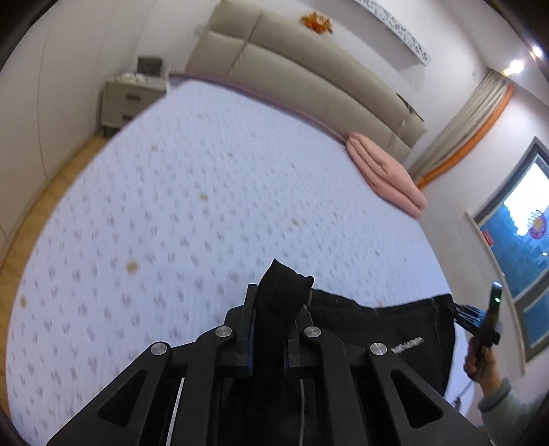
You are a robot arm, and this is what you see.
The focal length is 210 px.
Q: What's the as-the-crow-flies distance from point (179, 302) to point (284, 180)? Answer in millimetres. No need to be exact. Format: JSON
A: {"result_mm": 477}
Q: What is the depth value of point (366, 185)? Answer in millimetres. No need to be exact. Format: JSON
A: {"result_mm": 1105}
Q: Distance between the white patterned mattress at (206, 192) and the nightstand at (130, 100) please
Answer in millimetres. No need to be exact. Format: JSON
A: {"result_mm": 1173}
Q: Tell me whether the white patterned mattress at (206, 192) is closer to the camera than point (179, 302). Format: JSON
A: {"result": false}
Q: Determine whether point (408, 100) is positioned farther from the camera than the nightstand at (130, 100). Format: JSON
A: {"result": true}
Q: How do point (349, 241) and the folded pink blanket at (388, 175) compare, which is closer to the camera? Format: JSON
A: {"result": "point (349, 241)"}
